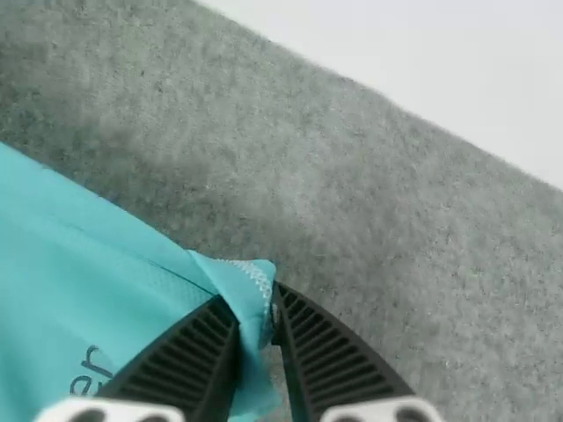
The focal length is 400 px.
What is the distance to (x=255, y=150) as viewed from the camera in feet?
0.792

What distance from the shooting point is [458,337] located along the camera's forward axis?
10.16 inches

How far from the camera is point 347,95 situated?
27.7 cm

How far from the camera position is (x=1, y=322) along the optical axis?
0.141m

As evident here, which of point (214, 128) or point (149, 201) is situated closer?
point (149, 201)

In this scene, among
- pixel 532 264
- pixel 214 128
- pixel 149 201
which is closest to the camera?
pixel 149 201

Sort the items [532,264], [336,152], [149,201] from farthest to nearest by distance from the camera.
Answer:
[532,264]
[336,152]
[149,201]

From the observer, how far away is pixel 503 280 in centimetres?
28.3

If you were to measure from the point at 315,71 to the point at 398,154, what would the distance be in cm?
8.2

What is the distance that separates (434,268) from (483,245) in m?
0.048

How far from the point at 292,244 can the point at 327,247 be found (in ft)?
0.075

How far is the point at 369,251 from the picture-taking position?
0.251m

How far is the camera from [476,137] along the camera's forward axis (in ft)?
1.010

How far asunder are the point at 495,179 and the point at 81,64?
29.1cm

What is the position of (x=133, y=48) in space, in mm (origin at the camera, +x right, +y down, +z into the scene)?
(-91, -95, 232)

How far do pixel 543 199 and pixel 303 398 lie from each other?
12.30 inches

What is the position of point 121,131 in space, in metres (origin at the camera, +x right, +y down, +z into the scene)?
(-0.091, -0.044, 0.216)

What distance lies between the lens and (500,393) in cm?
25.9

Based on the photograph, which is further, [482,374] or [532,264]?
[532,264]

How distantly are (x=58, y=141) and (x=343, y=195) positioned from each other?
6.43 inches

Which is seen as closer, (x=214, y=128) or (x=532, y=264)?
(x=214, y=128)

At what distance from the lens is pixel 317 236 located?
9.48 inches

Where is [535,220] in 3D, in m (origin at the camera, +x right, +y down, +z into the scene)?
(0.190, 0.007, 0.309)
